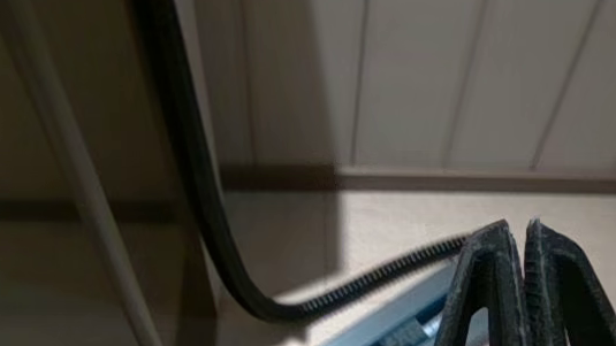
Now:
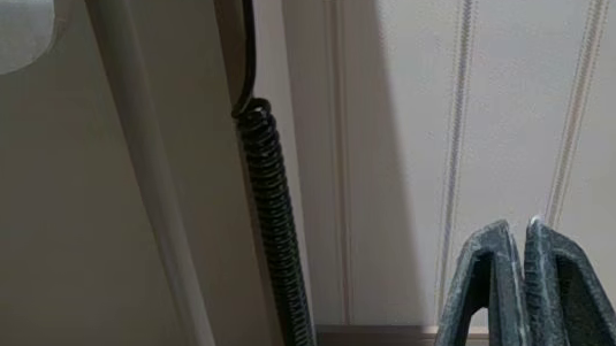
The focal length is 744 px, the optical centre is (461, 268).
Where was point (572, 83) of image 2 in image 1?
out of view
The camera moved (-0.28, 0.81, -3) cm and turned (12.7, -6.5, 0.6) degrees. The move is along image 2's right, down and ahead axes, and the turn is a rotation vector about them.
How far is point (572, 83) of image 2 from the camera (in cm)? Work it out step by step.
Same point in image 1: out of view, so can't triangulate
Depth by eye ≈ 75.3 cm
